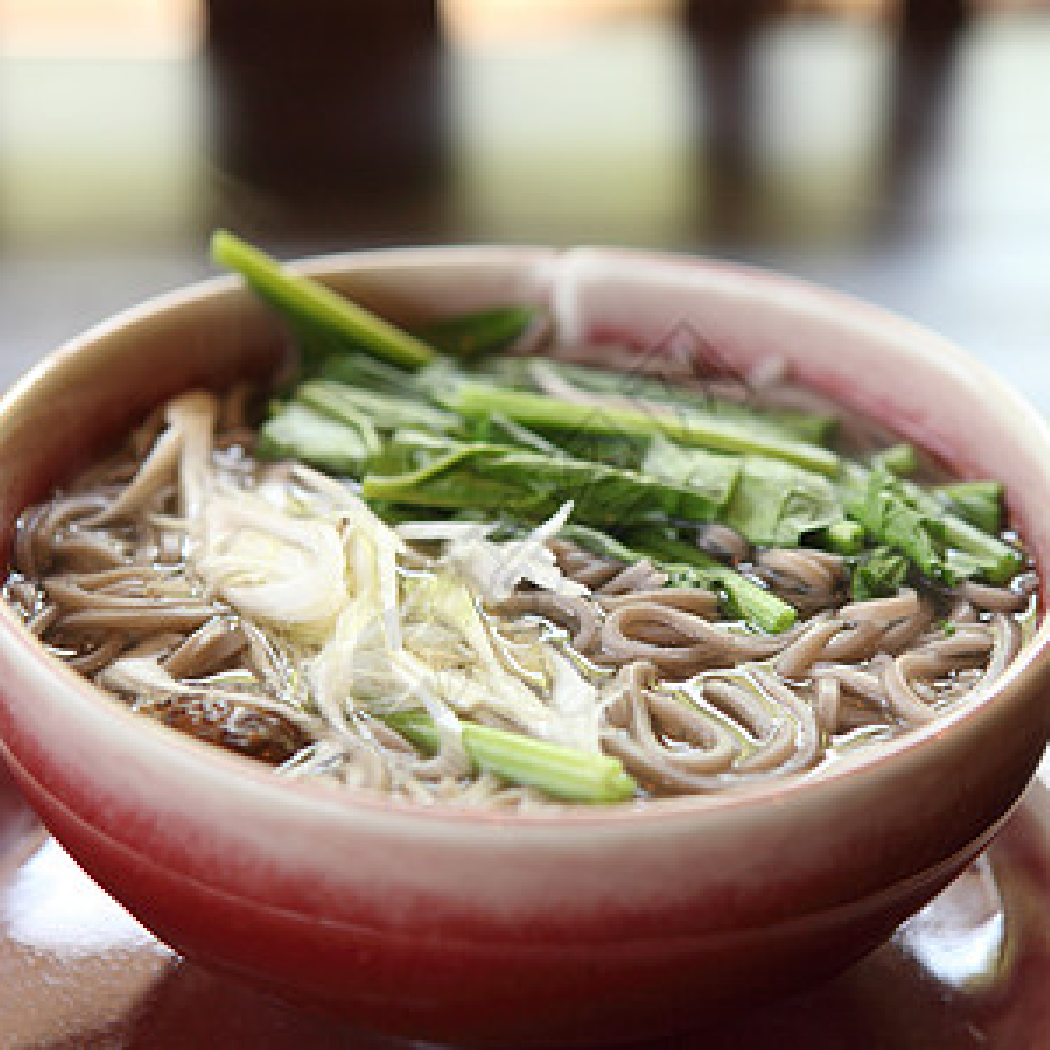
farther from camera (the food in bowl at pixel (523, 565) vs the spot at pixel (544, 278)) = spot at pixel (544, 278)
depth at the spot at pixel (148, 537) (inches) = 18.1
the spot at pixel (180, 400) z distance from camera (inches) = 18.8
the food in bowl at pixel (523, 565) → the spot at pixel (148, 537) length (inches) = 2.6
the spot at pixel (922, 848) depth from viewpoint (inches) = 14.7
